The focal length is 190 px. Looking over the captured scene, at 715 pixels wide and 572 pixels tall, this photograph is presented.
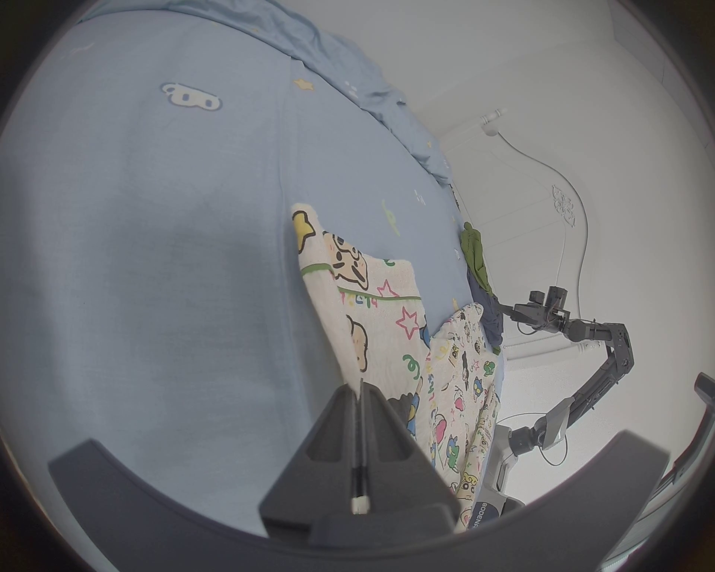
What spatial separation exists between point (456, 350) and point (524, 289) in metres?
0.869

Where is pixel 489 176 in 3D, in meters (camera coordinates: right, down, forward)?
(0.758, -0.626, 0.878)

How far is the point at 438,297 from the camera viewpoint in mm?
289

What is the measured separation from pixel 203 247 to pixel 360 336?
0.110 meters

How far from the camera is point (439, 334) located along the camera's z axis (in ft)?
0.792

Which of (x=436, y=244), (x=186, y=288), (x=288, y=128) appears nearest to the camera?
(x=186, y=288)

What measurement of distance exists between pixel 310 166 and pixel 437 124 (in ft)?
5.376

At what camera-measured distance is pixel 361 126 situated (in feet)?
0.943

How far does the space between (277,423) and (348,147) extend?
28.7 centimetres

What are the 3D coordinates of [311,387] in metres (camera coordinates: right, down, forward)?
(-0.025, 0.055, 0.096)

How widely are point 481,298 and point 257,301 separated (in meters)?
0.637

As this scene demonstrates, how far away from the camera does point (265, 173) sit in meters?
0.115

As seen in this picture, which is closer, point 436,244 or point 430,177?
point 436,244

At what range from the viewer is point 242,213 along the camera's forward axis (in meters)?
0.096

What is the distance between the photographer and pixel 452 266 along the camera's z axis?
0.426 meters

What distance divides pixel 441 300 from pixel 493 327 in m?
0.396

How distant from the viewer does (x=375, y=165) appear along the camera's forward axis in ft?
0.871

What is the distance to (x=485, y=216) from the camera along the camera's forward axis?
0.919m

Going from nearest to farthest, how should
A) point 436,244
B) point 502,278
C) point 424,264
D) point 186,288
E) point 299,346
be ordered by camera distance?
1. point 186,288
2. point 299,346
3. point 424,264
4. point 436,244
5. point 502,278

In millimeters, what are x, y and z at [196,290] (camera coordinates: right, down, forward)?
(-70, 2, 69)

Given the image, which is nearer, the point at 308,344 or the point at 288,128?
the point at 308,344

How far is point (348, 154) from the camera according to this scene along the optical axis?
21.2 centimetres

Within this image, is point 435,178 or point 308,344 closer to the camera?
point 308,344
